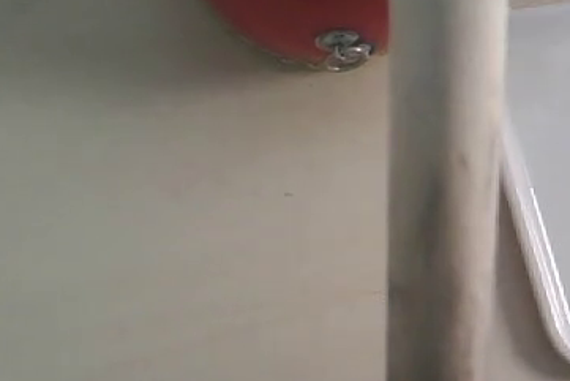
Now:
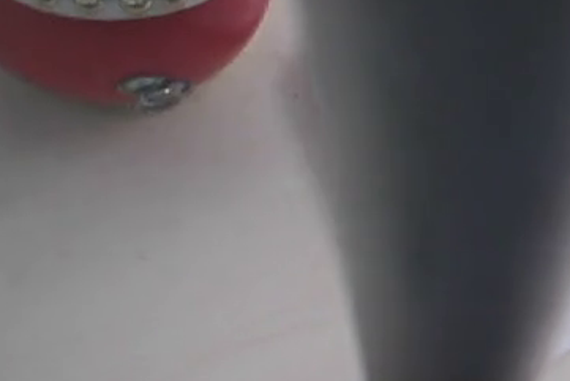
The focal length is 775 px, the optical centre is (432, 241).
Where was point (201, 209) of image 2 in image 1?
[357, 166]
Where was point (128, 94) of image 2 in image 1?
[322, 47]
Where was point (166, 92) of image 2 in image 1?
[358, 50]
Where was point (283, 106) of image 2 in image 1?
hidden
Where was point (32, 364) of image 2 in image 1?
[193, 280]
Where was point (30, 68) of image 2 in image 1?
[243, 10]
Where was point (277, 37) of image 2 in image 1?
hidden
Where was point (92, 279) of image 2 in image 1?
[255, 213]
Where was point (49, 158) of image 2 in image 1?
[233, 99]
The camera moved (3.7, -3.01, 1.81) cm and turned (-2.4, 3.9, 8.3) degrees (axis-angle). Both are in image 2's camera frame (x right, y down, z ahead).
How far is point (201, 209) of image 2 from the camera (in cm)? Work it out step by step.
In image 1: (357, 166)
Lens distortion: small
Corrected for the turn = (357, 166) rotated by (2.4, -3.9, -8.3) degrees = (290, 148)
Parallax in x = 290 - 201 = 89 px
Pixels from centre = 290 - 432 = -142 px
Depth = (focal length * move right - pixels from centre * move ahead) / parallax = (775 * 3.7 - (-142) * 1.81) / 89 = (2867.5 - (-257.02)) / 89 = 3124.52 / 89 = 35.1 cm
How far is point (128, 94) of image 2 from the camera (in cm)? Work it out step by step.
In image 1: (322, 47)
Lens distortion: small
Corrected for the turn = (322, 47) rotated by (2.4, -3.9, -8.3) degrees = (236, 32)
Parallax in x = 236 - 128 = 108 px
Pixels from centre = 236 - 432 = -196 px
Depth = (focal length * move right - pixels from centre * move ahead) / parallax = (775 * 3.7 - (-196) * 1.81) / 108 = (2867.5 - (-354.76)) / 108 = 3222.26 / 108 = 29.8 cm
